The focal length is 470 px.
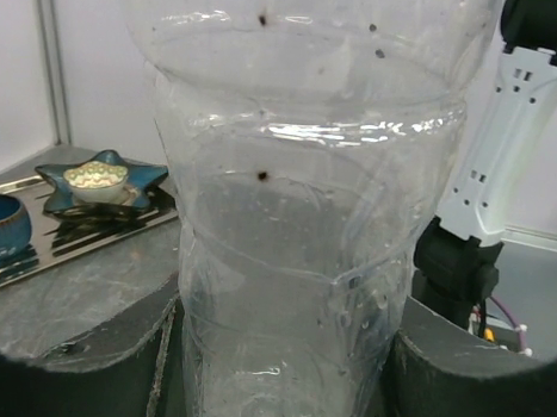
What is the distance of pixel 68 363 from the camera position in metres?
0.068

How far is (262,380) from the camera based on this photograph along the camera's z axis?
3.67 inches

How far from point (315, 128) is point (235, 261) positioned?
2.8cm

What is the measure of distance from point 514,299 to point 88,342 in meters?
0.682

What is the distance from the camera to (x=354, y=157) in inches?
2.90

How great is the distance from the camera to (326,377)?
0.300 ft

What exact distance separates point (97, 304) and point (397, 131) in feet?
1.845

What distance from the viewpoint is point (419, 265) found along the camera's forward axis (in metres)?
0.528

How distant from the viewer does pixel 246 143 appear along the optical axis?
7.4 cm

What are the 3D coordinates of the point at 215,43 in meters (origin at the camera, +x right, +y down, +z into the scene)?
(-0.010, -0.025, 0.070)

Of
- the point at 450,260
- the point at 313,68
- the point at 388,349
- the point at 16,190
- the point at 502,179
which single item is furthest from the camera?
the point at 16,190

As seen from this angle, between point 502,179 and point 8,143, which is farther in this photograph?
point 8,143

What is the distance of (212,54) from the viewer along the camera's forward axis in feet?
0.233

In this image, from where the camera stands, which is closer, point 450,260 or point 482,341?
point 482,341

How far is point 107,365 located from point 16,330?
0.536 meters

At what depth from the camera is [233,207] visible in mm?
79

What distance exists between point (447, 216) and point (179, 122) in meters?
0.458

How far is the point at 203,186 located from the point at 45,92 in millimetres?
981

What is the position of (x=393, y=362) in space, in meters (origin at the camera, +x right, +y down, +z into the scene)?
(0.021, 0.028, 0.086)

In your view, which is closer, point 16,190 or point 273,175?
point 273,175

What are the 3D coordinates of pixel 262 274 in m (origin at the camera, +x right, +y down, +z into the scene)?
(-0.003, 0.012, 0.083)

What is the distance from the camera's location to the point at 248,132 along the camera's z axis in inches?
2.90

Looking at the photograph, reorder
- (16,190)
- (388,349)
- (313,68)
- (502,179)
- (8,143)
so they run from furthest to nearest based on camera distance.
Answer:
(8,143), (16,190), (502,179), (388,349), (313,68)
